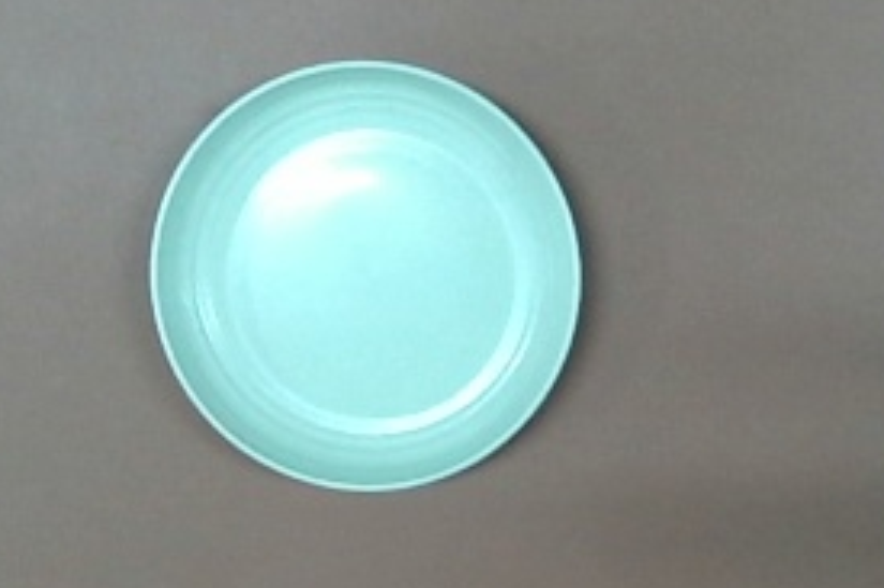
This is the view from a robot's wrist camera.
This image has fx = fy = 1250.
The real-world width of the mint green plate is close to 20 cm.
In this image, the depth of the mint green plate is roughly 60 cm.
